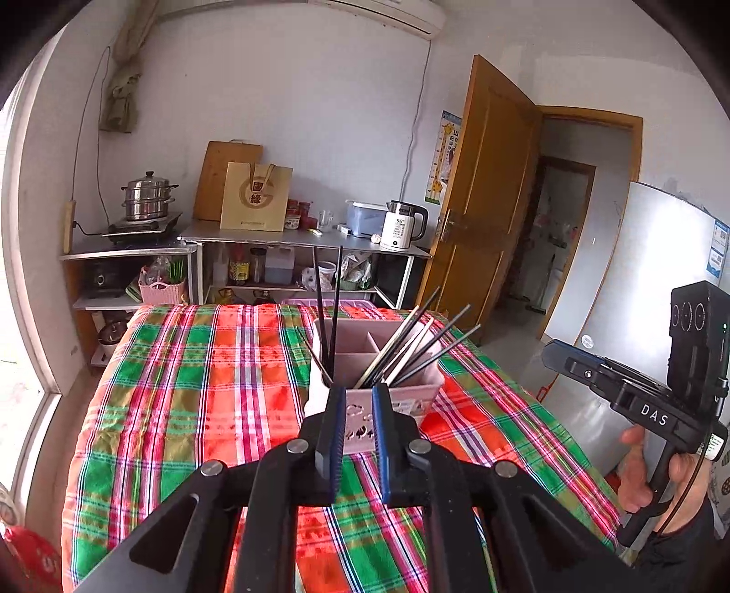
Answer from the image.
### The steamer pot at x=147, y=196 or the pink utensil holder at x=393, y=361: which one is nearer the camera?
pink utensil holder

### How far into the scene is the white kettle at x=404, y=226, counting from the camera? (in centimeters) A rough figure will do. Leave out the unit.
128

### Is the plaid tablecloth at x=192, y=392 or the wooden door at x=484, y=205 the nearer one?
plaid tablecloth

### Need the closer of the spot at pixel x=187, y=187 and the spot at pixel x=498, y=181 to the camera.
spot at pixel x=187, y=187

